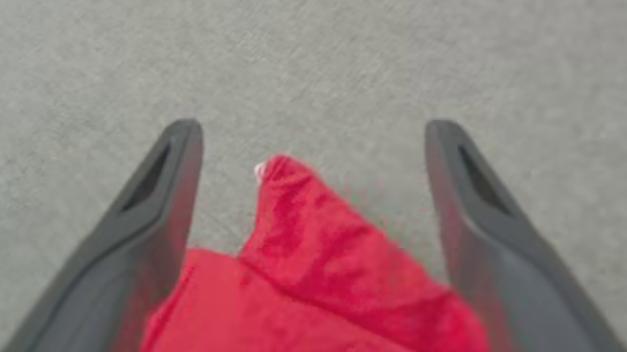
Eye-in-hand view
I'm trying to figure out if the point at (350, 75) or the garment at (311, 342) is closer to the camera. Which?
[A] the garment at (311, 342)
[B] the point at (350, 75)
Answer: A
Find the distance between the point at (9, 281) and the garment at (311, 342).
[A] 10.6 centimeters
[B] 25.4 centimeters
[C] 16.4 centimeters
Answer: C
Estimate the real-world distance between the point at (146, 100) and the point at (350, 75).
[A] 5.2 centimeters
[B] 10.6 centimeters
Answer: B
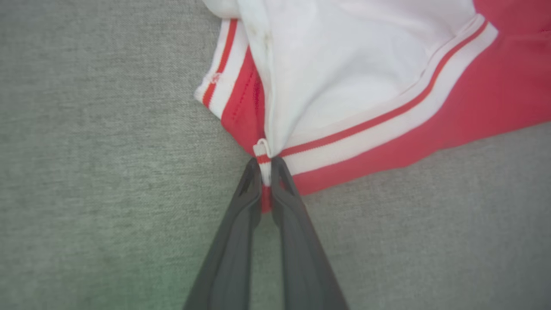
I'm trying to figure out if the point at (441, 36) or the point at (215, 198) is closer to the camera. Which?
[A] the point at (215, 198)
[B] the point at (441, 36)
Answer: A
Find the distance between the point at (285, 80) and the garment at (388, 77).
[A] 5.7 centimeters
[B] 14.1 centimeters
[C] 8.9 centimeters
[D] 22.4 centimeters
Answer: A
Estimate the real-world distance between the point at (171, 59) and the point at (156, 106).
[A] 5.4 centimeters
[B] 2.5 centimeters
Answer: B
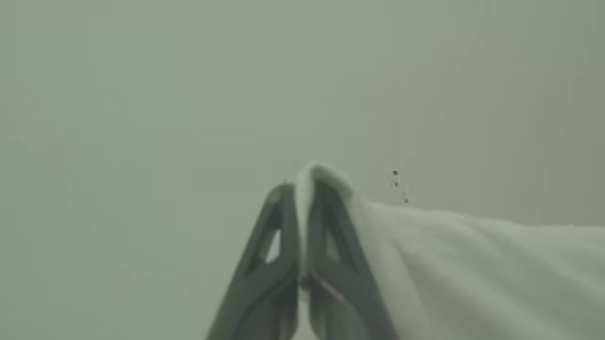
Find the distance between the point at (230, 39) and the point at (223, 48).
[A] 9.8 centimeters
[B] 4.9 centimeters
[C] 2.4 centimeters
[D] 1.2 centimeters
Answer: D
Estimate the real-world distance between the point at (156, 14) and the point at (167, 25). Answer in centimeters.
Answer: 1.5 centimeters
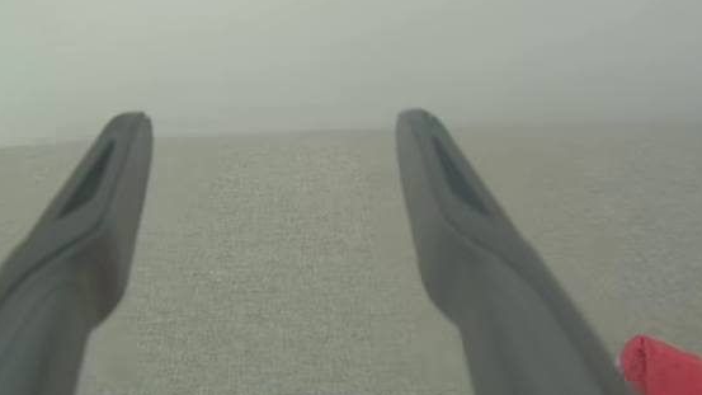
Find the distance between the point at (678, 227) and the point at (665, 269).
[A] 4.7 centimeters
[B] 2.0 centimeters
[C] 3.1 centimeters
Answer: A
Estimate the real-world distance between the point at (345, 64) and the point at (22, 360).
[A] 30.4 centimeters
[B] 66.0 centimeters
[C] 143.3 centimeters
[D] 311.2 centimeters
Answer: B
